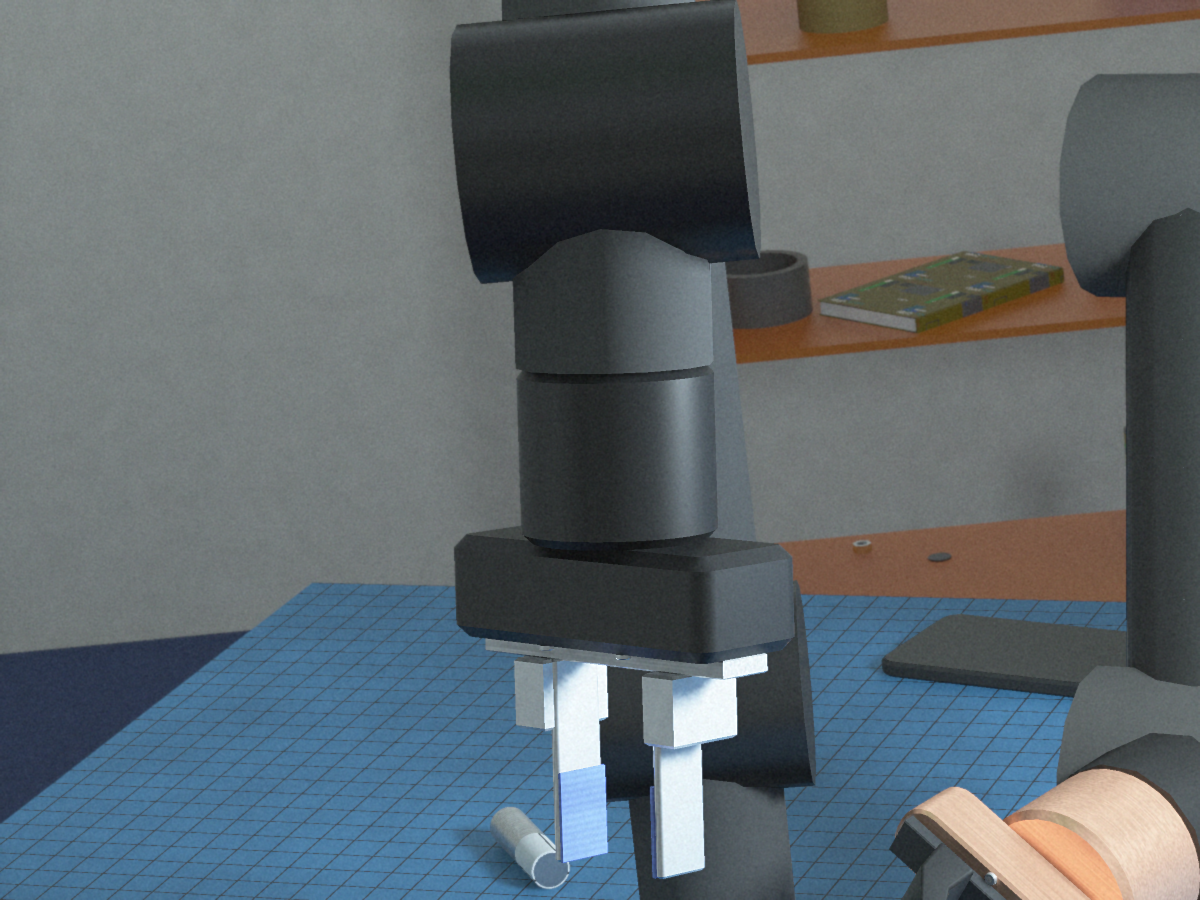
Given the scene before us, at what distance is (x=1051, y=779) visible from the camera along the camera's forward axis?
2138 mm

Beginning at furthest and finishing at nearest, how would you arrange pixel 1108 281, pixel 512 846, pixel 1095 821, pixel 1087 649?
pixel 1087 649 → pixel 512 846 → pixel 1108 281 → pixel 1095 821

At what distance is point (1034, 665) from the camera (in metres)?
2.27

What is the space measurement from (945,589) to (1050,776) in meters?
2.05

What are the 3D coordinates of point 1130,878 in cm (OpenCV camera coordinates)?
(20.0, 16.1, 171.6)

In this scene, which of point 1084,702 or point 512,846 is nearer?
point 1084,702

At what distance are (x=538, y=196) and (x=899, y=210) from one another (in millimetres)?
3646

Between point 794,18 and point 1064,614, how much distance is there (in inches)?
70.48

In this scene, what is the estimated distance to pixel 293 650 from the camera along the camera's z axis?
8.003 feet

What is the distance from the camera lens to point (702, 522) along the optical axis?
4.651ft

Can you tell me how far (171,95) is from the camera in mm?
4997

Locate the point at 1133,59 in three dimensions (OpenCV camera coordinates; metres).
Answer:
(0.581, -0.425, 4.957)

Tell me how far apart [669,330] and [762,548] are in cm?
7.3

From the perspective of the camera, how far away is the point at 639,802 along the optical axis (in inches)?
70.47

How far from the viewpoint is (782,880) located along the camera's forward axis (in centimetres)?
180.1

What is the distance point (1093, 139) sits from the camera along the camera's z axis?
75.80 inches

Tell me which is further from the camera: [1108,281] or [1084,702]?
[1108,281]
